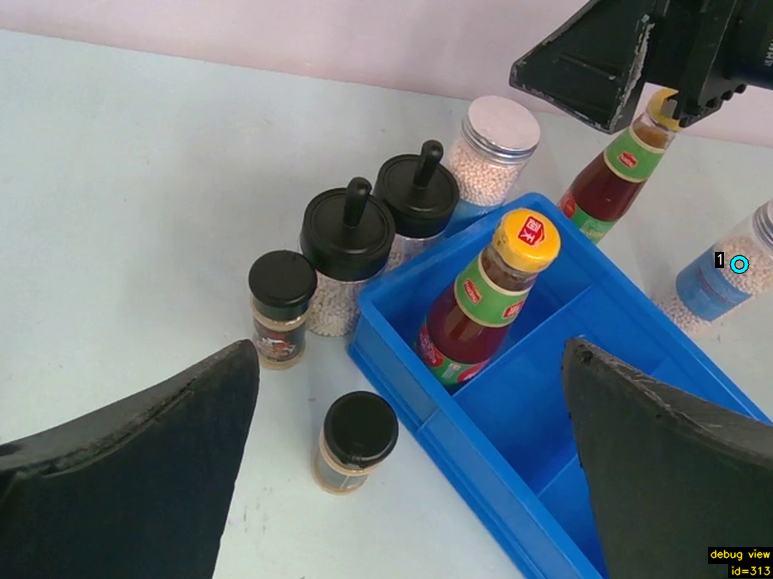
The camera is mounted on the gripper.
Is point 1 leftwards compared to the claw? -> no
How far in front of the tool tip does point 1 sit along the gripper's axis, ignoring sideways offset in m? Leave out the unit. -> 0.205
